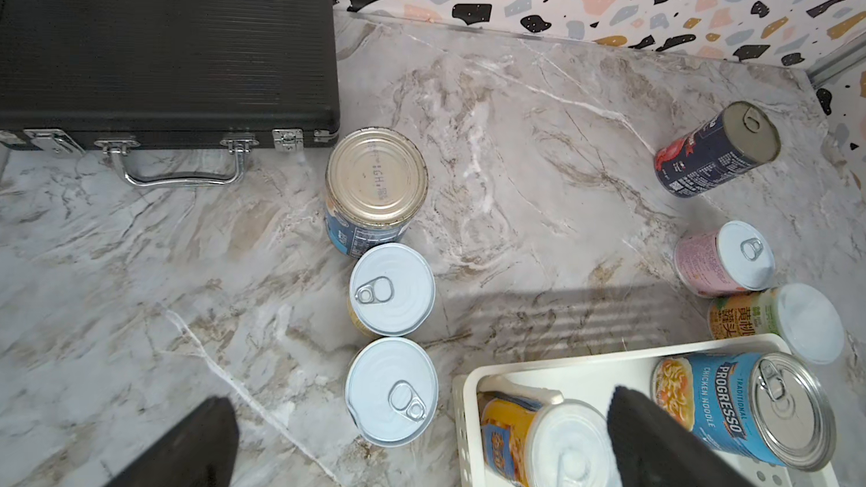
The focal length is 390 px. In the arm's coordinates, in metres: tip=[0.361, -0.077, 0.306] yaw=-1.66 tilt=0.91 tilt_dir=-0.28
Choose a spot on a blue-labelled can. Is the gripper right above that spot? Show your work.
Blue-labelled can: at (751, 401)
Where the gripper would land: (353, 388)
Error right in the picture ≈ 0.321 m
Error up in the picture ≈ -0.011 m
Picture right, in the arm's axes = (cos(yaw), sin(yaw)) = (cos(-1.66), sin(-1.66)) = (-0.089, -0.996)
Picture up, in the arm's axes = (-sin(yaw), cos(yaw)) = (0.996, -0.089)
Move = error right * picture right + error up * picture up = 0.321 * (-0.089, -0.996) + (-0.011) * (0.996, -0.089) = (-0.040, -0.319) m
Goal = tip + move = (0.361, -0.077) + (-0.040, -0.319) = (0.321, -0.396) m
Length of the move = sqrt((-0.040)^2 + (-0.319)^2) = 0.321 m
Lined up (within 0.02 m)? 0.321 >= 0.02, so no
